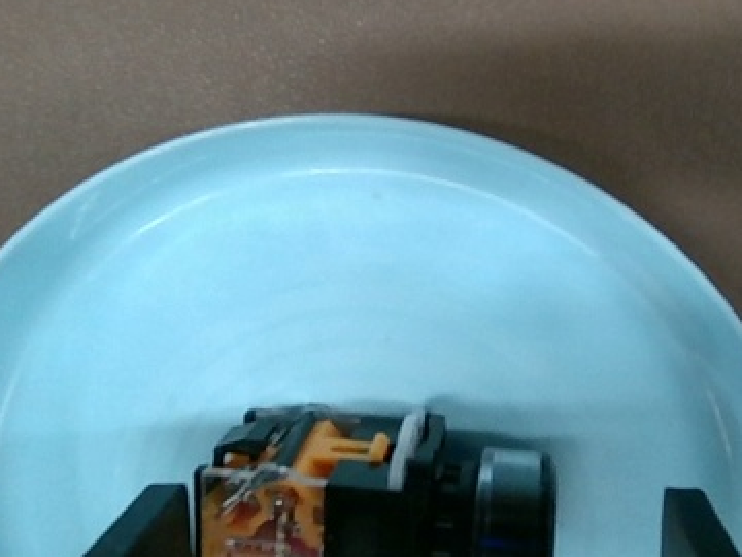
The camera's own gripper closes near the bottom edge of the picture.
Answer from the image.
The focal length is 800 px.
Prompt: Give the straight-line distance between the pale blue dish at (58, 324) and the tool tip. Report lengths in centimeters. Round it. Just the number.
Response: 9

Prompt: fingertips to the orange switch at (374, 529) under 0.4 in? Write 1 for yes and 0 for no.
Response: 0

